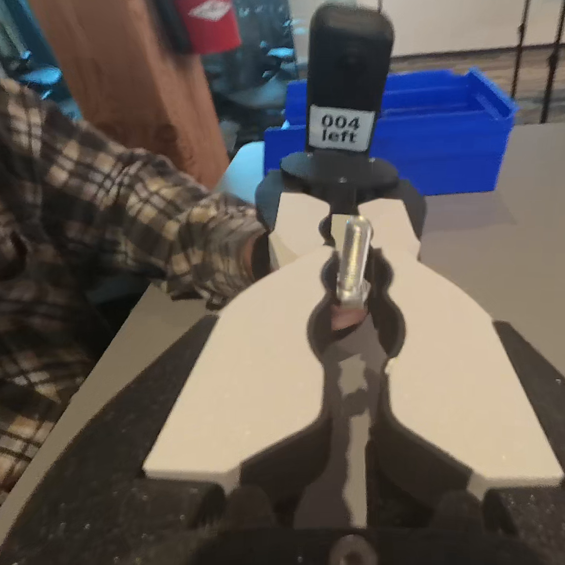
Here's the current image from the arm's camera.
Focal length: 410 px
In the actual world, the point at (99, 254) is how far from the point at (261, 547)? Use a full sentence. The segment joining the point at (99, 254) and the point at (261, 547) has a length of 17.7 inches.
In the actual world, the point at (435, 247) is how far from the point at (78, 100)? Use a full sentence. The segment joining the point at (435, 247) and the point at (78, 100) has a length of 26.8 inches.
In the actual world, the point at (25, 305) is how far from the point at (215, 287)? Use a full sentence. The segment joining the point at (25, 305) and the point at (215, 287) has a length of 6.1 inches.
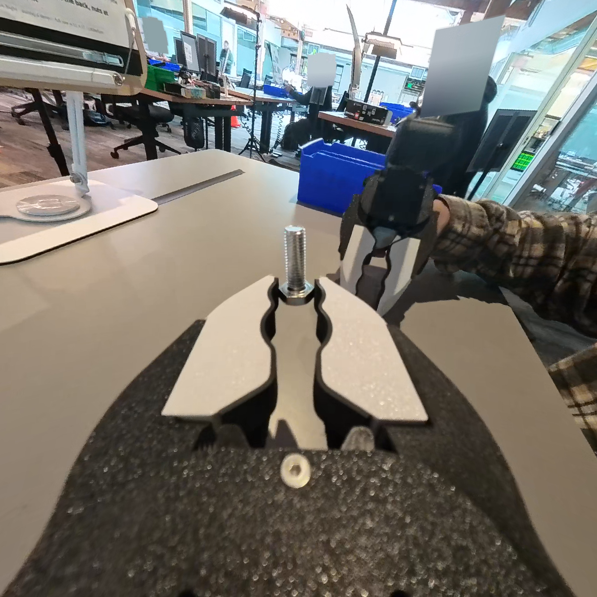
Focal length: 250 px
In the actual world, the point at (536, 53) is how far from the point at (250, 96)? Use a full sentence. The segment joining the point at (536, 53) and the point at (250, 96) has a length of 193.7 inches.
In the actual world, the point at (318, 344) is how far from the point at (238, 353)? Use a full sentence. The segment joining the point at (318, 344) and the point at (238, 353) has a length of 7.0 inches.
In the actual world, the point at (343, 39) is how far from the point at (590, 356)? Use a full sentence. The segment joining the point at (343, 39) and the point at (590, 356) has a length of 272.3 inches.
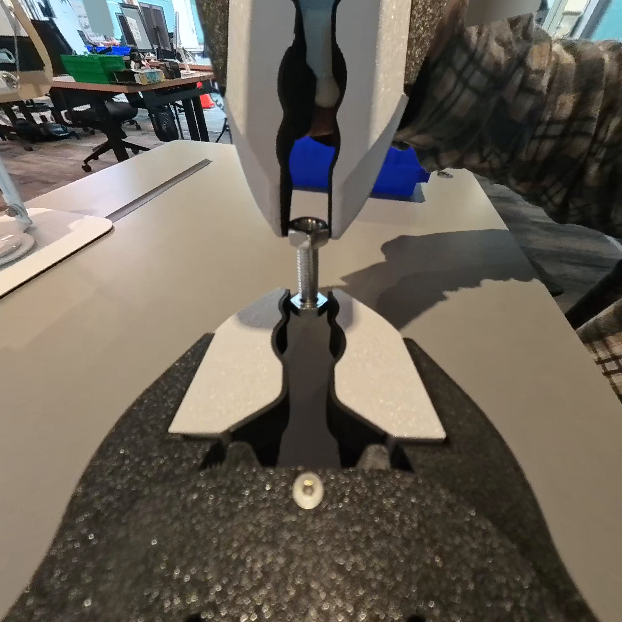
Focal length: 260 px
In the actual world, the point at (133, 7) is how far from the point at (573, 302)? Use a full sentence. The segment joining the point at (133, 7) and the point at (573, 302) has a length of 162.7 inches.
In the actual world, the point at (287, 457) is how far from the point at (247, 305)? Use a full sentence. The segment joining the point at (287, 457) and the point at (247, 305) has a length of 6.0 inches.
In the actual world, the point at (40, 112) is how far from the point at (27, 122)? Use a full sentence. The segment joining the point at (40, 112) and the point at (27, 122) has a length of 25.2 inches.
